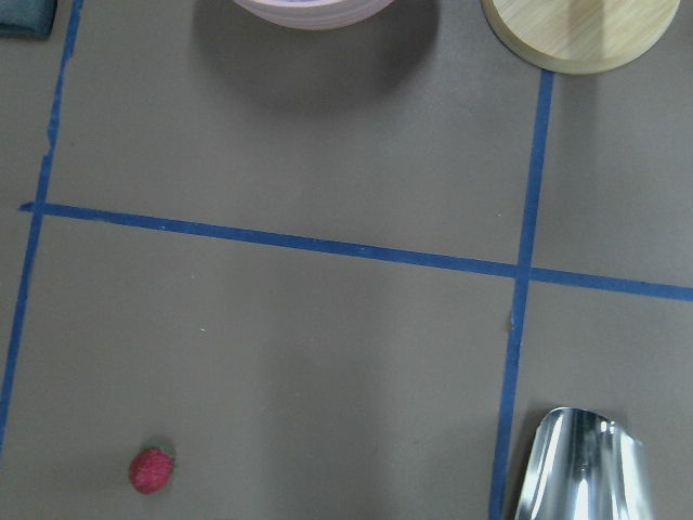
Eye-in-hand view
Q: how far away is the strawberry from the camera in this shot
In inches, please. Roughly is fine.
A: 15 inches.
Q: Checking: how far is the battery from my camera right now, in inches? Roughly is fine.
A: I can't answer that: there isn't a battery in the photo.
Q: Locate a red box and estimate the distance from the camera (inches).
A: I can't answer that: there isn't a red box in the photo.
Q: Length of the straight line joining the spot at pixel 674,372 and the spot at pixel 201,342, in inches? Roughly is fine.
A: 14 inches.
